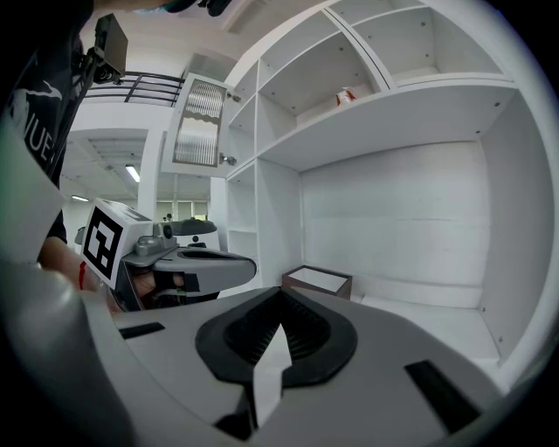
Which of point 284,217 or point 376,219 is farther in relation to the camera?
point 284,217

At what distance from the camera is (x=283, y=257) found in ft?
1.650

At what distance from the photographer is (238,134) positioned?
0.653 meters

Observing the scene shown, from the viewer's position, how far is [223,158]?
600 millimetres

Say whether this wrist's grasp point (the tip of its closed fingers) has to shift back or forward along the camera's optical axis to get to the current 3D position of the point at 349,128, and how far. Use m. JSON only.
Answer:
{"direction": "forward", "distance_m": 0.152}

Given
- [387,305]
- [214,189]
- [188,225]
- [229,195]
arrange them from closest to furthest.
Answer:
[387,305] < [229,195] < [188,225] < [214,189]

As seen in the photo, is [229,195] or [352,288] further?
[229,195]

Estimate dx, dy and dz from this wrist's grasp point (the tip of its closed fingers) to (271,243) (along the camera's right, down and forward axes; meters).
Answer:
(-0.030, 0.021, 0.356)

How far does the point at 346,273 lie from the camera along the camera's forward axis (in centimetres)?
46.1

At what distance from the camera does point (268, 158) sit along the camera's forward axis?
0.434 metres

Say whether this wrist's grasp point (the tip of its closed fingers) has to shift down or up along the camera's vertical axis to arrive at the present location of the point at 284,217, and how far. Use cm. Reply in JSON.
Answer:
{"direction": "up", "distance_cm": 7.1}

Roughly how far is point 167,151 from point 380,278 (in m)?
0.971

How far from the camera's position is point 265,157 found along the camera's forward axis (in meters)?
0.426

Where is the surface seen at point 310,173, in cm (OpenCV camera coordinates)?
(12.7, -21.8, 55.7)

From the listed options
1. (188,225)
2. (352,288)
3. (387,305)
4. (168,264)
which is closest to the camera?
(168,264)

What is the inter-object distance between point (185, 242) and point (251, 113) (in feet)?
3.323

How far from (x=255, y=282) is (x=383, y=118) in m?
0.692

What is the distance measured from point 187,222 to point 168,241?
1.065 m

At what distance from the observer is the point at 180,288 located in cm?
10.3

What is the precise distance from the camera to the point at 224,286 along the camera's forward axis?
0.402 ft

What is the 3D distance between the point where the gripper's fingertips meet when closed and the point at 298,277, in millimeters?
375

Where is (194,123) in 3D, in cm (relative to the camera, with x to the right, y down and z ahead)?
(-43.1, -48.8, 48.9)

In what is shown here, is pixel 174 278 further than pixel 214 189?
No

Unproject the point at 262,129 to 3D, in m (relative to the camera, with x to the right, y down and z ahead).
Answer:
(-0.072, -0.348, 0.432)

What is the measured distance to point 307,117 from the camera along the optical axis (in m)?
0.527

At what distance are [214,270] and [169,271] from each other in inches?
1.75

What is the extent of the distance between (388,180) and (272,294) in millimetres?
470
